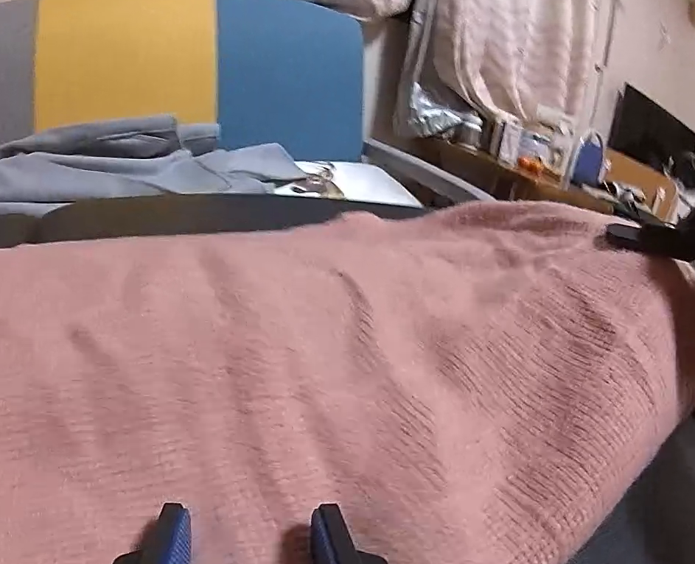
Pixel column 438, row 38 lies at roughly one hundred twenty-five centimetres from the camera.
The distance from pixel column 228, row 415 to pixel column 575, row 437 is twelve centimetres.
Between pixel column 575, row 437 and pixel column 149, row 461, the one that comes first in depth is pixel column 149, row 461.
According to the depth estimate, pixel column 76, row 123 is seventy-six centimetres from the camera.
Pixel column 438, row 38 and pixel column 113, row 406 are one hundred forty-three centimetres apart.
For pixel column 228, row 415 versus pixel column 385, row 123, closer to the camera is pixel column 228, row 415.
